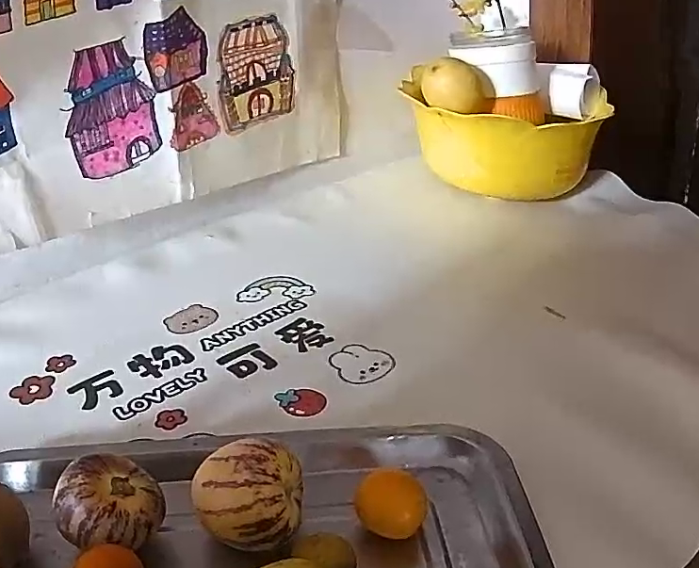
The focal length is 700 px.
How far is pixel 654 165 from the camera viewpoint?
0.869 meters

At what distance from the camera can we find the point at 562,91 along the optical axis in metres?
0.663

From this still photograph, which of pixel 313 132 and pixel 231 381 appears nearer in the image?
pixel 231 381

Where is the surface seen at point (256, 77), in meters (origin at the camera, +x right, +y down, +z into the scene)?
(-0.078, -0.189, 0.620)

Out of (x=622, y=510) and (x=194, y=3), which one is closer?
(x=622, y=510)

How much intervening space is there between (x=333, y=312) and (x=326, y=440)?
15.4 centimetres

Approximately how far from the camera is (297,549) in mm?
296

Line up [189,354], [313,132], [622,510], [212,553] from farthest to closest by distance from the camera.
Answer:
1. [313,132]
2. [189,354]
3. [622,510]
4. [212,553]

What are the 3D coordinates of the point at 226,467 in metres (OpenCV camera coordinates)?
(-0.054, 0.081, 0.302)

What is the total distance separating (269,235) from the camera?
619mm

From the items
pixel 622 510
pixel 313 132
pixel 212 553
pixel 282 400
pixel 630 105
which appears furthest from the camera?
pixel 630 105

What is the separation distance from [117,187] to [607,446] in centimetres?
42.0

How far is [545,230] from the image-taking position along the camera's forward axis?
2.052 feet

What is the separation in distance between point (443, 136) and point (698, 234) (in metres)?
0.266

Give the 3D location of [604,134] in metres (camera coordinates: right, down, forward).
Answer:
(0.294, -0.181, 0.767)

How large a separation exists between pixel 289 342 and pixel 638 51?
1.911 ft

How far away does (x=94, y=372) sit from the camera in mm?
446

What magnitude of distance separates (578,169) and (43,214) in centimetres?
48.0

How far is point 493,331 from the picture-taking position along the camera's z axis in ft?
1.601

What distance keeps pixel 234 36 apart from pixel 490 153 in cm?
24.5

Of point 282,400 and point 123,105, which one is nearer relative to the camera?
point 282,400

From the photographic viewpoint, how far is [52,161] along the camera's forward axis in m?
0.523

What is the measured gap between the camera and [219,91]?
0.598 meters
